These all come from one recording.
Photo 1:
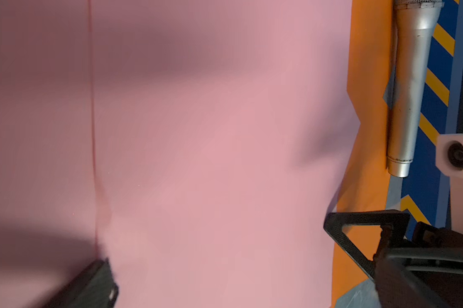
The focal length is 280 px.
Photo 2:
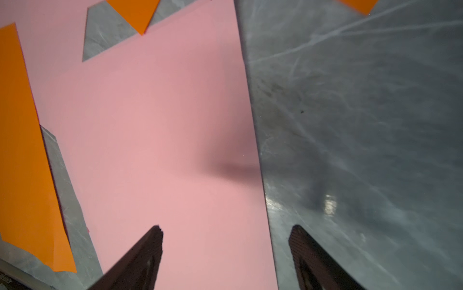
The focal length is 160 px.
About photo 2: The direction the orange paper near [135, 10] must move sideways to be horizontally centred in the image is right.
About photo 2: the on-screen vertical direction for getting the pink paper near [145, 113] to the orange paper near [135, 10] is up
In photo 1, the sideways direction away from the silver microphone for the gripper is left.
